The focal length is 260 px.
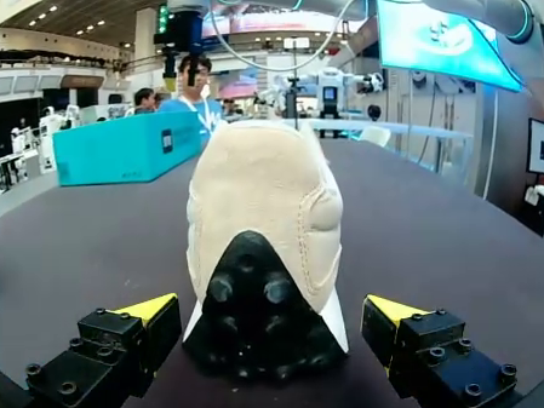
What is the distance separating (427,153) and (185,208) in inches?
157.29

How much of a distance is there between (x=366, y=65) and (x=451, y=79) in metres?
2.79

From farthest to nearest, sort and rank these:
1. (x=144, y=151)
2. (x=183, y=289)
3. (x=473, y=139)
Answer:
(x=473, y=139), (x=144, y=151), (x=183, y=289)

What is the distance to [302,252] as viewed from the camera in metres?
0.10

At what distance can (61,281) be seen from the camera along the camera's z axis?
0.17 m

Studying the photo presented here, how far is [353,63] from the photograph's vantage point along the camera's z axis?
5.48 m

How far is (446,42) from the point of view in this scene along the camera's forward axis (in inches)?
42.09

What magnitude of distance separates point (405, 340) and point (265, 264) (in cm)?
5.7

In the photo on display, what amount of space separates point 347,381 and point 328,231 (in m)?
0.09

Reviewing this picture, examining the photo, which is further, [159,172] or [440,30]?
[440,30]

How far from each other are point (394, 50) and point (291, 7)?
1.01 metres

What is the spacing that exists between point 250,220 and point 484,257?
0.26m

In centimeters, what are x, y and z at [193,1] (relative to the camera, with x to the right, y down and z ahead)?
(-16.8, -43.1, 40.1)

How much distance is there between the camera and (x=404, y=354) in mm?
68

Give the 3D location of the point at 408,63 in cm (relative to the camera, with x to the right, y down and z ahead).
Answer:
(82.3, -84.4, 121.3)

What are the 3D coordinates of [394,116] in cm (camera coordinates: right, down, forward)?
(245.0, -174.4, 451.1)

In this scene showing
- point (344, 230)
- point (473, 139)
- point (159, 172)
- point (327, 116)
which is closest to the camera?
point (344, 230)

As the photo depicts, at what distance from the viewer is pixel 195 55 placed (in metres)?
0.53

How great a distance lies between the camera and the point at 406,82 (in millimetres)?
3910

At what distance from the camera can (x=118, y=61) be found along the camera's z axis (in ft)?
19.00

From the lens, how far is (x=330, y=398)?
0.324 ft

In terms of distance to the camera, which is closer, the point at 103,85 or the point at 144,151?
the point at 144,151

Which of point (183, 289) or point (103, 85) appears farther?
point (103, 85)
